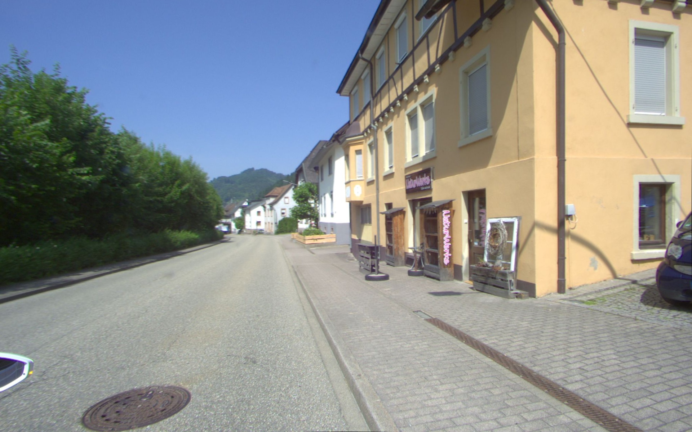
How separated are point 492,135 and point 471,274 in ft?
10.3

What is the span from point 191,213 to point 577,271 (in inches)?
1678

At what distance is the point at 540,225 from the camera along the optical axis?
6.03m

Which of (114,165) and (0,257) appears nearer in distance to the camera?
(0,257)

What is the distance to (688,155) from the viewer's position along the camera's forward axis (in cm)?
674

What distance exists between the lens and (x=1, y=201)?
35.1ft

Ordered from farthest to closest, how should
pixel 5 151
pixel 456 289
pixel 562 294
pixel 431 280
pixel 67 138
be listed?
pixel 67 138
pixel 5 151
pixel 431 280
pixel 456 289
pixel 562 294

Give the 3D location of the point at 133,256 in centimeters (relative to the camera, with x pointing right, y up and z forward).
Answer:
(-1213, -187, 2011)

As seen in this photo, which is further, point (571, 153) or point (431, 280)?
point (431, 280)

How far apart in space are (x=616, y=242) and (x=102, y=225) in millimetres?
27212

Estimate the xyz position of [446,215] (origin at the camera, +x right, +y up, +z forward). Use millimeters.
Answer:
(2429, 165, 8561)

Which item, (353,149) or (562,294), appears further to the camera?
(353,149)

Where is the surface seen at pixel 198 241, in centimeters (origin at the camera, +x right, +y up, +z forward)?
(-1542, -191, 3687)

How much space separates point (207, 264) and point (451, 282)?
1185cm

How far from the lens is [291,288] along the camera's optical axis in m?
9.46

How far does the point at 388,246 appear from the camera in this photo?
1261 centimetres

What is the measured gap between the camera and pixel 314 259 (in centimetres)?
1889

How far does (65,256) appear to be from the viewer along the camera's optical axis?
13.5m

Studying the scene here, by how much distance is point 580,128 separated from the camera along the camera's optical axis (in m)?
6.24

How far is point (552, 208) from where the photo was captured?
6065 millimetres

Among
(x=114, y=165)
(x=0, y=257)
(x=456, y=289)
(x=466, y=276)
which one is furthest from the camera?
(x=114, y=165)

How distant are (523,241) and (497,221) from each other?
2.39ft

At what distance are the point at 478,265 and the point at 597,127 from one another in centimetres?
347
